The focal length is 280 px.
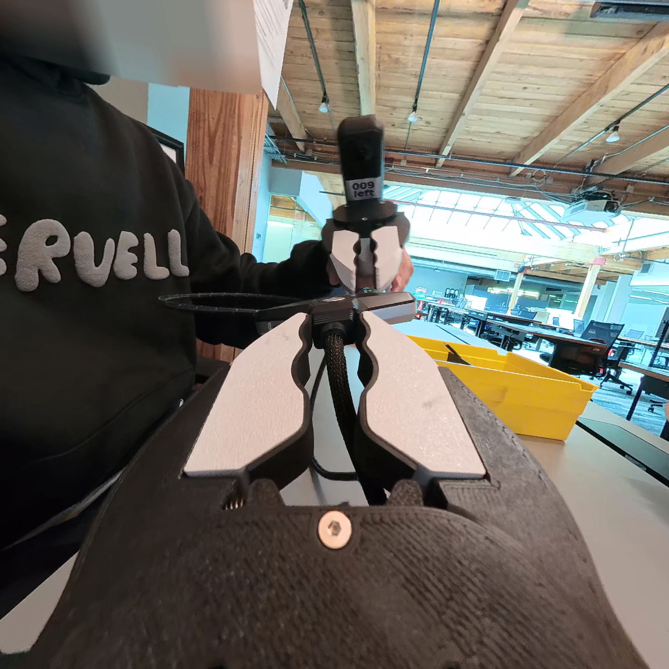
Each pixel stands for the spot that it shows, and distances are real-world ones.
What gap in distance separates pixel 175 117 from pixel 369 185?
3.885 metres

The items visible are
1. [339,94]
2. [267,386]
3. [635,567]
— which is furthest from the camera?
[339,94]

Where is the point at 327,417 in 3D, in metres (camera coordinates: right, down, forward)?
(-0.010, 0.117, 0.397)

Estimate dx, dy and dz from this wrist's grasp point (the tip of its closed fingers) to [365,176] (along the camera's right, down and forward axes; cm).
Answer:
(3.3, -16.2, 15.8)

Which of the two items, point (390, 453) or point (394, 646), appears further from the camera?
point (390, 453)

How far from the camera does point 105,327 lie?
10.22 inches

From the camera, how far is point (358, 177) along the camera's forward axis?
30.3 centimetres

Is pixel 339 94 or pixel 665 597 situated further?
pixel 339 94

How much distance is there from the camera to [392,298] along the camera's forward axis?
17.0 cm

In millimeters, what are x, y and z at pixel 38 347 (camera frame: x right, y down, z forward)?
(-209, 9, 198)

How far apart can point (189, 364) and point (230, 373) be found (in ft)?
1.126

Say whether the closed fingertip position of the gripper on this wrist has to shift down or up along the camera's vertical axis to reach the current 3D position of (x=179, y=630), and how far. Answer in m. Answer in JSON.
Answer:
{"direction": "down", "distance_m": 0.050}

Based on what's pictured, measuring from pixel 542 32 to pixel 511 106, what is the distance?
1.028 meters

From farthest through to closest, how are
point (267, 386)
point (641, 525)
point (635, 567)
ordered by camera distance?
point (641, 525) → point (635, 567) → point (267, 386)

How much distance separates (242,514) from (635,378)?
681.6 centimetres

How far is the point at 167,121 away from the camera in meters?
2.947

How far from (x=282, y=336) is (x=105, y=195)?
0.280 metres

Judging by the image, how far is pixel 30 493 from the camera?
0.190 metres

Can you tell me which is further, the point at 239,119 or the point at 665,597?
the point at 239,119

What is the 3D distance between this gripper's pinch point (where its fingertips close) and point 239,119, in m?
0.948

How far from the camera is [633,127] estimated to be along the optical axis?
3.509 meters

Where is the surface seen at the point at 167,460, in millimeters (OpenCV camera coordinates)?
(-39, 29, 65)

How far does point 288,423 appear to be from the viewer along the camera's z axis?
0.243 feet

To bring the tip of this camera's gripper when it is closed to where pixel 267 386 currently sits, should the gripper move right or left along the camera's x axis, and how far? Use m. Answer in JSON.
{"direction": "left", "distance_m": 0.021}

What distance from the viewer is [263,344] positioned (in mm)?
104

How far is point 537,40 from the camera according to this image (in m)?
2.643

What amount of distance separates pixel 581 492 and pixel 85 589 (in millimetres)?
455
